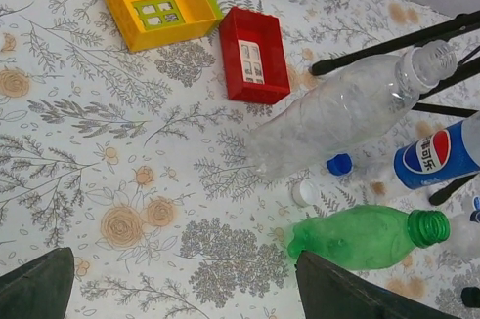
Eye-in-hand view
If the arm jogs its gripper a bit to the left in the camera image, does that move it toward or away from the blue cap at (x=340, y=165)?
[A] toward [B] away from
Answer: B
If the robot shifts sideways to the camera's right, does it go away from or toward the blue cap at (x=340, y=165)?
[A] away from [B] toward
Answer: B
